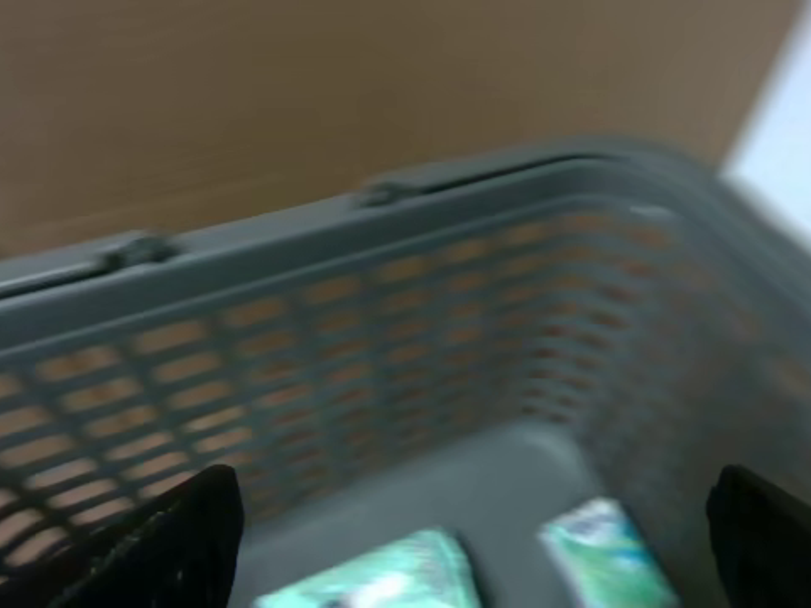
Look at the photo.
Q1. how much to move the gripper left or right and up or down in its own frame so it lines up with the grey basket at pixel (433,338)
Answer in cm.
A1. To center the grey basket at pixel (433,338) on the tool axis, the gripper moves 2.3 centimeters left and 8.9 centimeters down.

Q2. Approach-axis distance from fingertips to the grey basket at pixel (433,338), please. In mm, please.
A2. In the gripper's forward direction, the gap from the tips to the grey basket at pixel (433,338) measures 212 millimeters.

